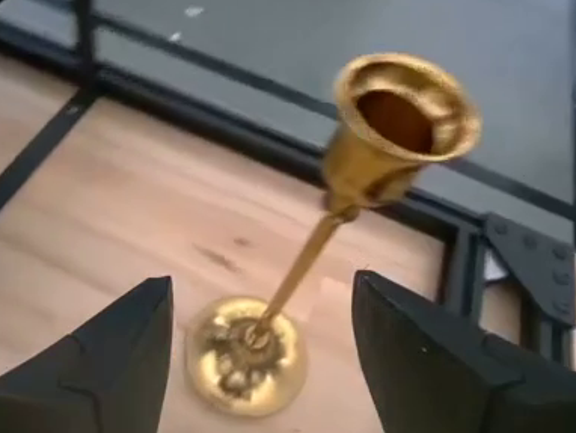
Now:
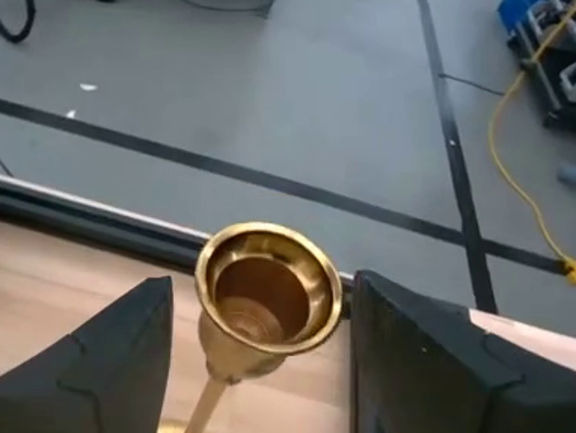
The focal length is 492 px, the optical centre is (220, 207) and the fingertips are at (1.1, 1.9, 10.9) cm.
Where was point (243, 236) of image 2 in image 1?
[379, 66]
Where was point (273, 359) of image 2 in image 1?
[405, 170]
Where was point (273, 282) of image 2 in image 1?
[396, 120]
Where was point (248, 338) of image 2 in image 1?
[384, 146]
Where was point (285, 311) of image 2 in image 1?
[410, 141]
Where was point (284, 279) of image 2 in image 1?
[407, 116]
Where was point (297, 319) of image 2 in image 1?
[422, 146]
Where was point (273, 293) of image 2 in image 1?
[397, 129]
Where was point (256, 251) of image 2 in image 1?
[391, 83]
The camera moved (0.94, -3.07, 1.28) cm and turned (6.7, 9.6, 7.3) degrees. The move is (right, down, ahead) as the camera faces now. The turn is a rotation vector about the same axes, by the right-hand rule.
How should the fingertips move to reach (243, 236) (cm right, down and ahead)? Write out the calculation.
Same point in image 1: (379, 66)
Lens distortion: small
With the camera's turn undone = (379, 66) rotated by (-6.7, -9.6, -7.3) degrees = (275, 118)
Parallax in y = 118 - 236 = -118 px
Pixels from centre = 118 - 207 = -89 px
Depth = (focal length * move down - pixels from centre * move ahead) / parallax = (492 * (-3.07) - (-89) * 1.28) / (-118) = (-1510.44 - (-113.92)) / (-118) = -1396.52 / (-118) = 11.8 cm
Right of the camera = (x - centre x) * depth / focal length = (243 - 220) * 11.8 / 492 = 0.6 cm
Down from the camera = (y - centre y) * depth / focal length = (236 - 207) * 11.8 / 492 = 0.7 cm
From the fingertips = (right, down, depth) - fingertips = (0.6, 0.7, 11.8) - (1.1, 1.9, 10.9) = (-0.5, -1.2, 0.9) cm
Between the fingers? maybe
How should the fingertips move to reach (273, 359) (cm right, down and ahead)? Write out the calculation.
Same point in image 1: (405, 170)
Lens distortion: small
With the camera's turn undone = (405, 170) rotated by (-6.7, -9.6, -7.3) degrees = (313, 211)
Parallax in y = 211 - 359 = -148 px
Pixels from centre = 211 - 207 = 4 px
Depth = (focal length * move down - pixels from centre * move ahead) / parallax = (492 * (-3.07) - 4 * 1.28) / (-148) = (-1510.44 - 5.12) / (-148) = -1515.56 / (-148) = 10.2 cm
Right of the camera = (x - centre x) * depth / focal length = (273 - 220) * 10.2 / 492 = 1.1 cm
Down from the camera = (y - centre y) * depth / focal length = (359 - 207) * 10.2 / 492 = 3.2 cm
From the fingertips = (right, down, depth) - fingertips = (1.1, 3.2, 10.2) - (1.1, 1.9, 10.9) = (0.0, 1.3, -0.7) cm
Between the fingers? maybe
